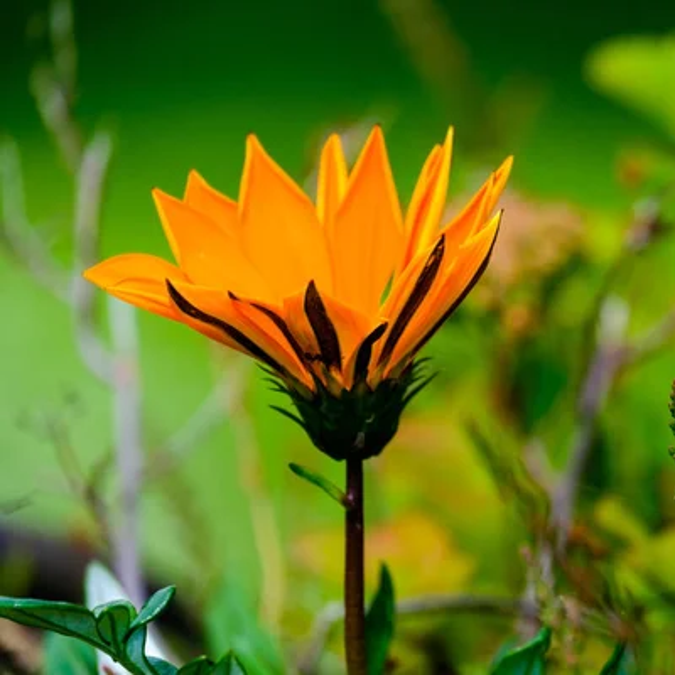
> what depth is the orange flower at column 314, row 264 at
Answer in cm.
Somewhere near 32.7 cm.
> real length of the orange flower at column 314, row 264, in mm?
It's 67 mm long.
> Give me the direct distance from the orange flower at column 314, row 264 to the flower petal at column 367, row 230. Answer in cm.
It comes to 1.2 cm.
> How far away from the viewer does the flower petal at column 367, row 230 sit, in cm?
Close to 33.2 cm.
